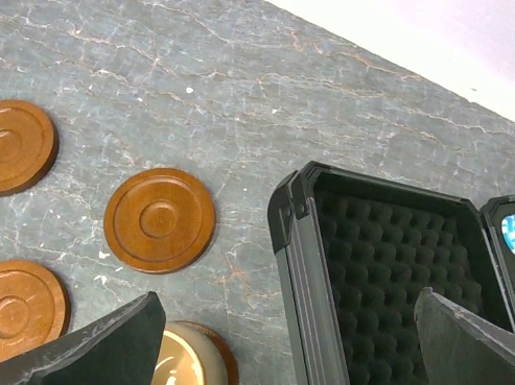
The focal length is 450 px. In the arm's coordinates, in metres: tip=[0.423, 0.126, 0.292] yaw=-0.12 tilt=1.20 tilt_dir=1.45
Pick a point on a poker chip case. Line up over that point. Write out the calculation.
Poker chip case: at (377, 239)
Going straight down, the gripper lands at: (288, 344)
Offset right in the image ≈ 0.065 m
Offset up in the image ≈ 0.080 m
Image right, in the arm's axes = (cos(yaw), sin(yaw)) = (cos(-0.12), sin(-0.12)) = (0.993, -0.120)
Image up, in the arm's axes = (-sin(yaw), cos(yaw)) = (0.120, 0.993)
Move = offset right × image right + offset up × image up = 0.065 × (0.993, -0.120) + 0.080 × (0.120, 0.993) = (0.074, 0.072) m
Target = tip + move = (0.423, 0.126) + (0.074, 0.072) = (0.497, 0.198) m
Length of the move = √(0.074² + 0.072²) = 0.103 m
Lined up before the move (within 0.02 m)? 0.103 ≥ 0.02, so no
